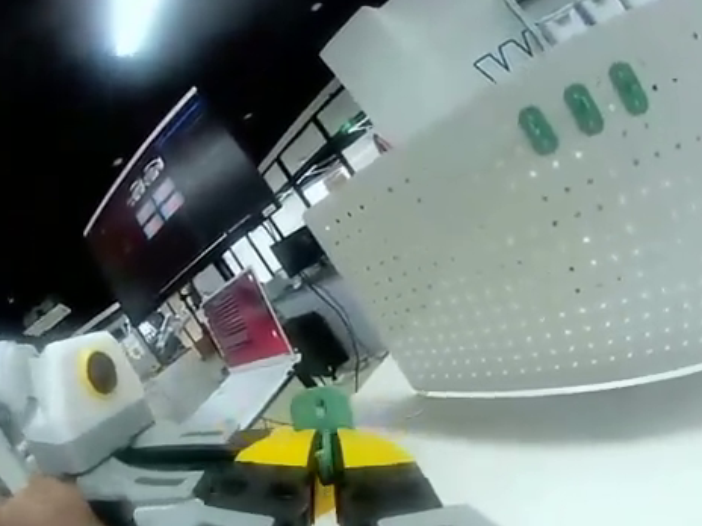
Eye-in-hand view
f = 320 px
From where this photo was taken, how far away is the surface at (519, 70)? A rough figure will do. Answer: about 212 mm
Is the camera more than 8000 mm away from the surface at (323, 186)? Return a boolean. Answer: false
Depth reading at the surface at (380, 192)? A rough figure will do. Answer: about 374 mm
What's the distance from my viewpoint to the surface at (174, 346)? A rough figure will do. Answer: about 4265 mm
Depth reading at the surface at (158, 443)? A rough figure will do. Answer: about 126 mm
